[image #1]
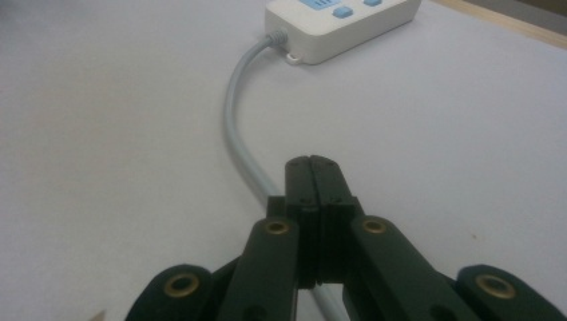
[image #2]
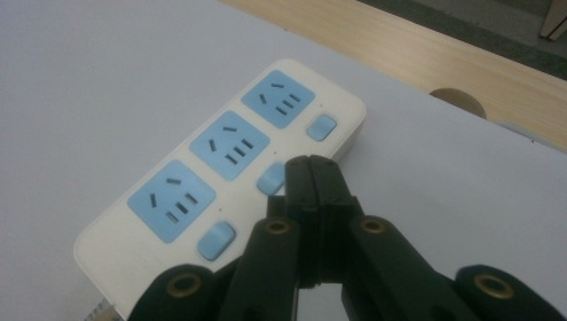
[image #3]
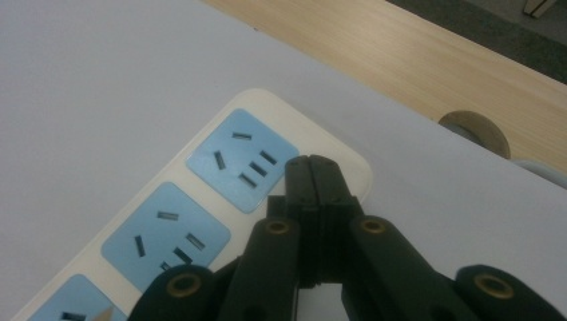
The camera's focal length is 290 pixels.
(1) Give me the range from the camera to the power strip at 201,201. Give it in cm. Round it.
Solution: 11 cm
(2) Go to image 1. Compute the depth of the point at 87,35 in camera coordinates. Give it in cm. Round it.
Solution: 26 cm
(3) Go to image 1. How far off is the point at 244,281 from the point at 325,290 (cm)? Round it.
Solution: 10 cm
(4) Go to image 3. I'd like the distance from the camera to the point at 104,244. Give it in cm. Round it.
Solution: 10 cm
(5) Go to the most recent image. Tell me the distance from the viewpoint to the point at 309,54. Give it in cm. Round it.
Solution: 21 cm
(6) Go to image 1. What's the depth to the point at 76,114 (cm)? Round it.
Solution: 20 cm
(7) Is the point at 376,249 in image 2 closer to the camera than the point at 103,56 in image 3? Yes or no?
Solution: Yes
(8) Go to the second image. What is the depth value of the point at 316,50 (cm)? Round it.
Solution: 24 cm
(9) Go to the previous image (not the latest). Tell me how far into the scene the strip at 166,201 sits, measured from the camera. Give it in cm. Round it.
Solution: 15 cm
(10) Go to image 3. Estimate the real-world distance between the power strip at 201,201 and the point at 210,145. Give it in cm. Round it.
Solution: 2 cm
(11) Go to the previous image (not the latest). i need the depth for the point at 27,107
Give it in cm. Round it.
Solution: 21 cm
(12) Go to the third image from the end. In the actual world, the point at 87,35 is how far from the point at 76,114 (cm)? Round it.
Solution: 11 cm
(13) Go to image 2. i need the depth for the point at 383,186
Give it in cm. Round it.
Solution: 19 cm
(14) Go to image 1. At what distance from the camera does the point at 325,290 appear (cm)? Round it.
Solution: 14 cm
